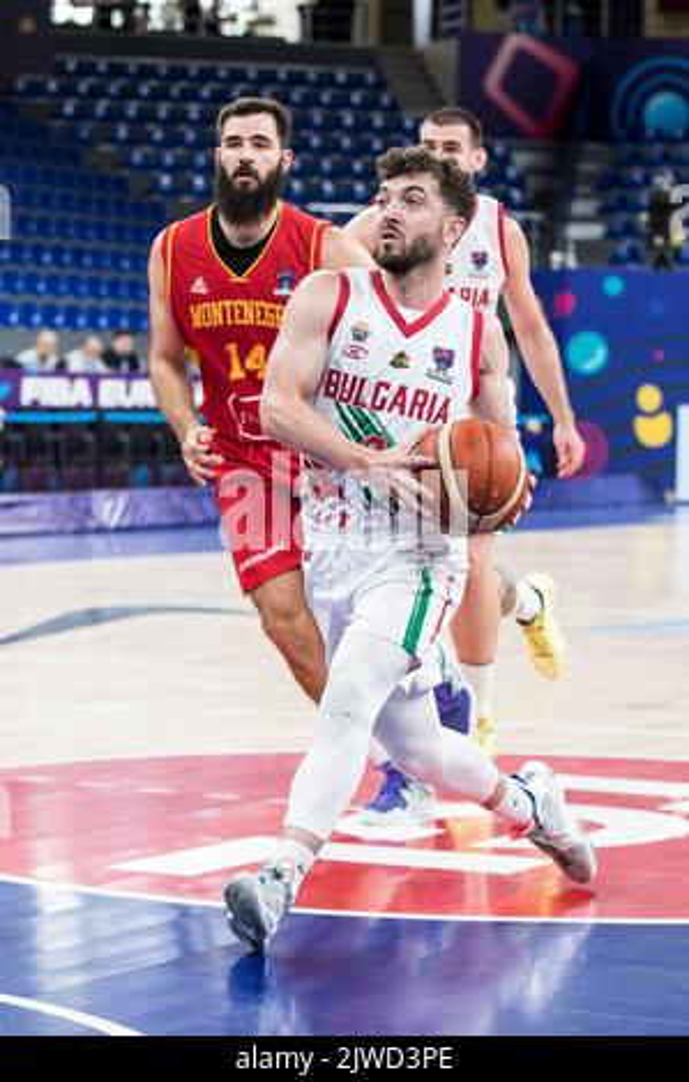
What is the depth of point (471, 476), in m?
7.76
